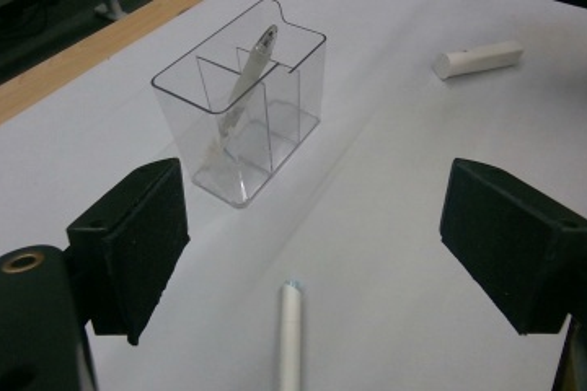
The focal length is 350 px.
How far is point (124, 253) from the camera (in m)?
0.072
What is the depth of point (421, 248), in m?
0.258
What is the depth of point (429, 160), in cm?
30.8
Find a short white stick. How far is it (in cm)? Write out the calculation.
Position in the image: (480, 57)
Endpoints: (434, 68), (522, 51)
Size in the image = sqrt((522 - 434)^2 + (68 - 51)^2) = 90 px
Actual size: about 9.3 cm
Depth = focal length * actual size / size in the image = 350 * 9.3 / 90 = 36.2 cm
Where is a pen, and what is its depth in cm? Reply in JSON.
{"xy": [291, 334], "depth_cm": 21.7}
